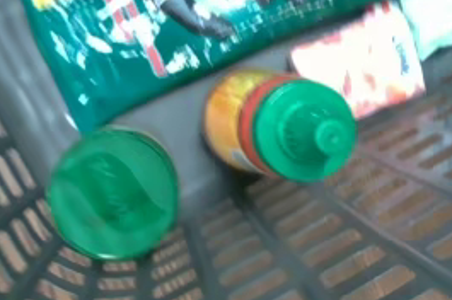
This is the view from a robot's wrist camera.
(1) Which half of the picture would contain the green lid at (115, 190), right or left, after a flip that keeps the top and bottom edges where they are?
Solution: right
(2) If a waterline drawn on the image rose steadily from its bottom edge, which of the bottle at (277, 118) or the green lid would it reach first?
Solution: the green lid
(3) Were the bottle at (277, 118) swapped with the green lid, would the bottle at (277, 118) move toward the right side of the frame?
Solution: no
